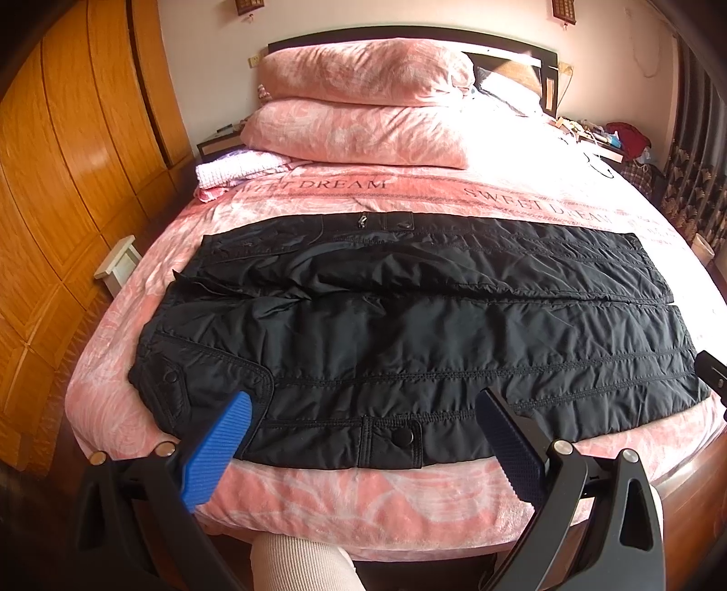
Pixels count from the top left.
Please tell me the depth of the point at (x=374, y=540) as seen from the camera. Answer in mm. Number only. 189
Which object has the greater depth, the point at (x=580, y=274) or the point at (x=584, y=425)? point at (x=580, y=274)
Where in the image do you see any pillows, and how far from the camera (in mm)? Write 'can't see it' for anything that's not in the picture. (x=363, y=105), 583 mm
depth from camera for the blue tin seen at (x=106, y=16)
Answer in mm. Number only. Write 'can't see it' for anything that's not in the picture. can't see it
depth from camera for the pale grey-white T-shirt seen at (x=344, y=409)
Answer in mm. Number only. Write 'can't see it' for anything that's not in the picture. can't see it
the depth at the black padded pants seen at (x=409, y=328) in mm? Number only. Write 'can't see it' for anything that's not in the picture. 313
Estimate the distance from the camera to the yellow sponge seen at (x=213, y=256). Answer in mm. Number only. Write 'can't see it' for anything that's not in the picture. can't see it
